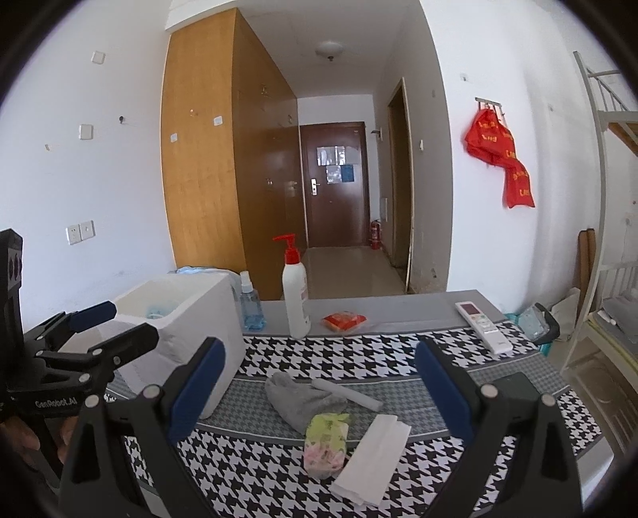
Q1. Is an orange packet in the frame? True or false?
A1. true

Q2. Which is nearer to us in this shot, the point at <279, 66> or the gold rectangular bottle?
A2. gold rectangular bottle not found

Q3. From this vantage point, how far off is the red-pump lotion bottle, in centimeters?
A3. 43.5 centimetres

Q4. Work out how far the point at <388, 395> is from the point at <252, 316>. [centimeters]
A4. 31.3 centimetres

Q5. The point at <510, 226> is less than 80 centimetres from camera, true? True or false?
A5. false

